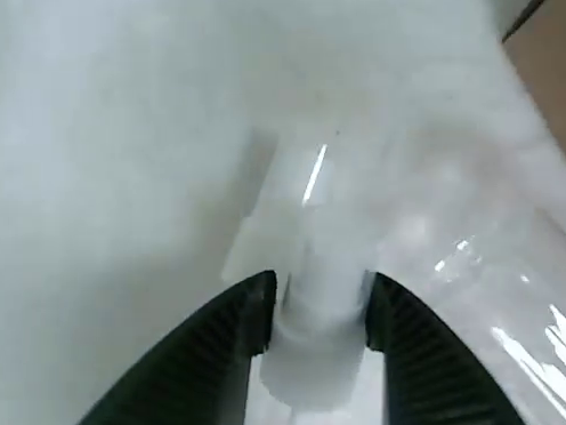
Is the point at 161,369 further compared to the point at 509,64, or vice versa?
the point at 509,64

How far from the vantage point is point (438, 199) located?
0.152 metres

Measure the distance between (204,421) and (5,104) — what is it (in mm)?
127

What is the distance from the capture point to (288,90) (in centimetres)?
15.8

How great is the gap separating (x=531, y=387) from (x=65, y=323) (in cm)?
14.4

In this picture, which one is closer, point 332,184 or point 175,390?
point 175,390

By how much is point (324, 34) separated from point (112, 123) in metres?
0.070

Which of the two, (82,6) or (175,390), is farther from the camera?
(82,6)

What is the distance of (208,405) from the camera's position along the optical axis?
0.091 m

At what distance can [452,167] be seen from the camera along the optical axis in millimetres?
152

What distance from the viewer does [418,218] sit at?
0.152m

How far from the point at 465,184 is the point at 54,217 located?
0.410ft

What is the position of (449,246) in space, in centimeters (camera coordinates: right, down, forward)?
(5.0, 1.0, 15.1)

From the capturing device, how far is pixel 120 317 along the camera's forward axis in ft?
0.525

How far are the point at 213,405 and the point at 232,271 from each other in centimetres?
6.9

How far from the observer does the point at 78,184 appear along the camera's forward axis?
0.536 feet

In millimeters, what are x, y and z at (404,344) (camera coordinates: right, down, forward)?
(26, 28, 107)

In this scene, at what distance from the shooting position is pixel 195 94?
0.161 m

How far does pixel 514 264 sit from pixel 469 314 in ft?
0.067

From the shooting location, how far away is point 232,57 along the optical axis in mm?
160

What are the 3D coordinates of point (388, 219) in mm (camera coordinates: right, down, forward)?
(32, 2, 154)
